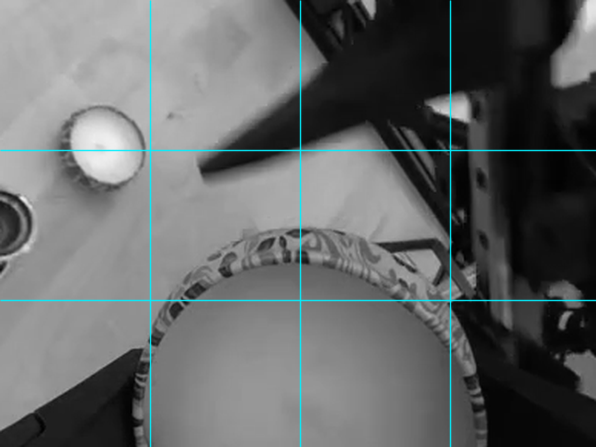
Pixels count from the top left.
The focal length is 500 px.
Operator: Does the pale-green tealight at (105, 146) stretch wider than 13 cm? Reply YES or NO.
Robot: NO
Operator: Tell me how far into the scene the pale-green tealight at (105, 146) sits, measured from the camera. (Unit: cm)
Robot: 37.1 cm
